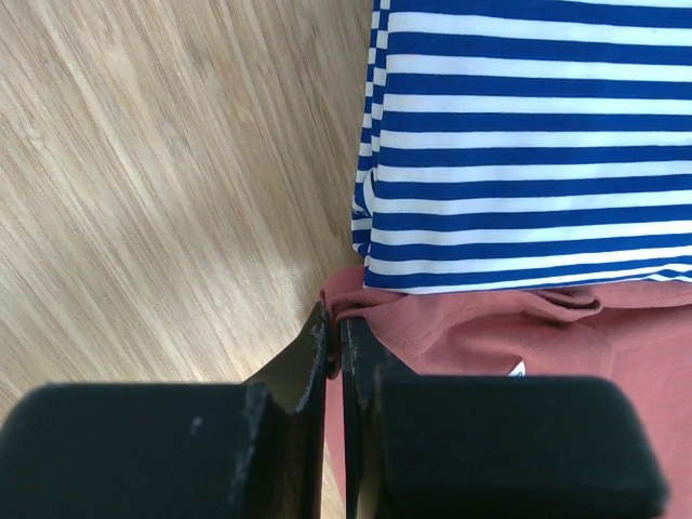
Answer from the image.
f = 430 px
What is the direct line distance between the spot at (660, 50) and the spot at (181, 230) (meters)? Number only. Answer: 0.154
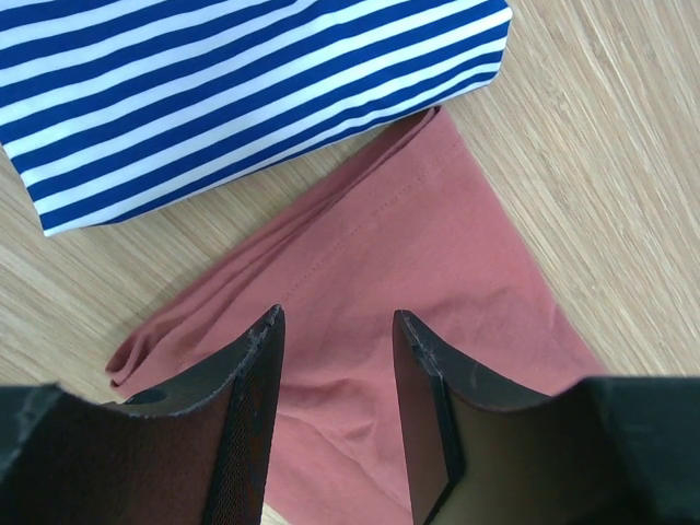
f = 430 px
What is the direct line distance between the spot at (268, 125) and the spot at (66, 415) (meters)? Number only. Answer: 0.134
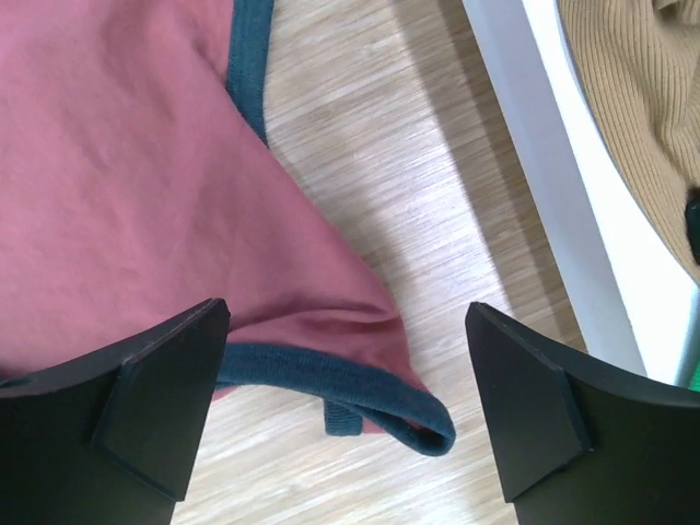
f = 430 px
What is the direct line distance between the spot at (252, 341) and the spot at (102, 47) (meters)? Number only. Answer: 0.139
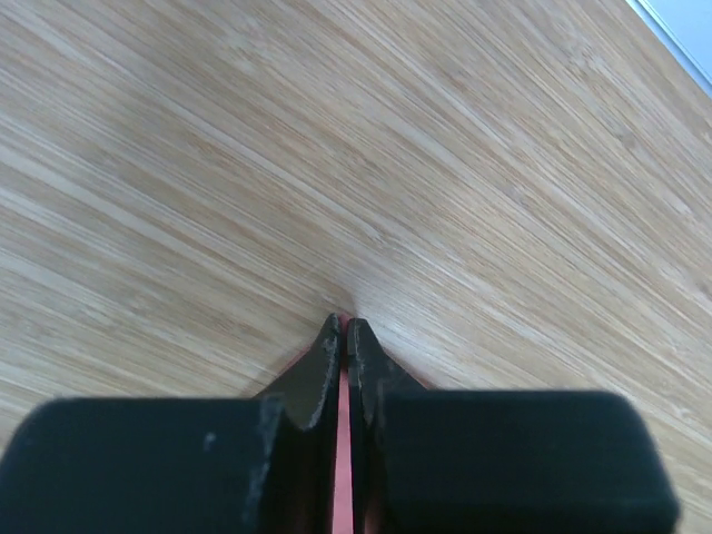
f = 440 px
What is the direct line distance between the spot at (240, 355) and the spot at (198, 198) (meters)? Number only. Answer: 0.054
